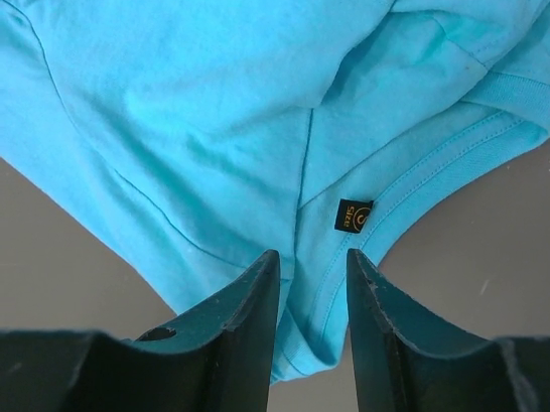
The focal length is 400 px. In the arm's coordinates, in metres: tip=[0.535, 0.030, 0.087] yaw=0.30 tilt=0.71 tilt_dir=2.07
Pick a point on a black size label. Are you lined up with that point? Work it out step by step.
Black size label: at (353, 216)
Spot straight below the gripper: (333, 221)
Error right in the image: about 0.011 m
Error up in the image: about 0.005 m
Image right, in the arm's axes = (cos(yaw), sin(yaw)) = (cos(0.30), sin(0.30)) = (0.955, 0.296)
Image up, in the arm's axes = (-sin(yaw), cos(yaw)) = (-0.296, 0.955)
Move = error right * image right + error up * image up = 0.011 * (0.955, 0.296) + 0.005 * (-0.296, 0.955) = (0.009, 0.008) m
Target = tip + move = (0.535, 0.030) + (0.009, 0.008) = (0.544, 0.038) m
Distance to move = sqrt(0.009^2 + 0.008^2) = 0.012 m
Lined up (within 0.02 m)? 0.012 < 0.02, so yes
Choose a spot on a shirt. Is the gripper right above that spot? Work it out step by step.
Shirt: at (202, 80)
Spot straight below the gripper: (333, 221)
Error right in the image: about -0.066 m
Error up in the image: about 0.072 m
Image right, in the arm's axes = (cos(yaw), sin(yaw)) = (cos(0.30), sin(0.30)) = (0.955, 0.296)
Image up, in the arm's axes = (-sin(yaw), cos(yaw)) = (-0.296, 0.955)
Move = error right * image right + error up * image up = -0.066 * (0.955, 0.296) + 0.072 * (-0.296, 0.955) = (-0.084, 0.049) m
Target = tip + move = (0.535, 0.030) + (-0.084, 0.049) = (0.451, 0.079) m
Distance to move = sqrt((-0.084)^2 + 0.049^2) = 0.097 m
Lined up (within 0.02 m)? 0.097 >= 0.02, so no
